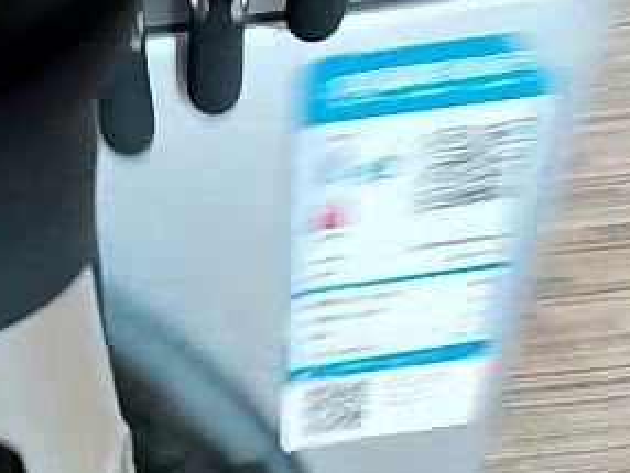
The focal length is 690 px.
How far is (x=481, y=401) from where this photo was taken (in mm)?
273

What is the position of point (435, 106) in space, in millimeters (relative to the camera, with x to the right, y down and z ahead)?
(32, -36, 203)

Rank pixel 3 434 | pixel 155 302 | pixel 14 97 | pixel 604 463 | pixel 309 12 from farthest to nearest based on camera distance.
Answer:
pixel 604 463 > pixel 155 302 > pixel 309 12 > pixel 3 434 > pixel 14 97

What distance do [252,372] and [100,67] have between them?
18.5cm

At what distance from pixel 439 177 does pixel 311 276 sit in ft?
0.16

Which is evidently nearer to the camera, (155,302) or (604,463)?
(155,302)

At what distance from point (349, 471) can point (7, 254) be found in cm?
23.2

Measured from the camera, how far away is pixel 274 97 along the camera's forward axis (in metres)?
0.19

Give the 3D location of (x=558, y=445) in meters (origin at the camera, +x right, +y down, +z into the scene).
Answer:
(0.259, 0.230, 0.871)

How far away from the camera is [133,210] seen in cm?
19.4

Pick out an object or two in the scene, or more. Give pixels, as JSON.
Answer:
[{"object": "blue label", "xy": [419, 236]}]

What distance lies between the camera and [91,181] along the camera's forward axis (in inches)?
2.88

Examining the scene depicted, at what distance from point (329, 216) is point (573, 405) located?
77.2cm

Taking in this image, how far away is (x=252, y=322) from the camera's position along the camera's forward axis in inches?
8.92

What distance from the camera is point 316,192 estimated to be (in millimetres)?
207

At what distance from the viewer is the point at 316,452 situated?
0.875 feet

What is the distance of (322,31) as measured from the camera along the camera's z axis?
163 millimetres

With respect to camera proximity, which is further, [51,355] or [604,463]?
[604,463]
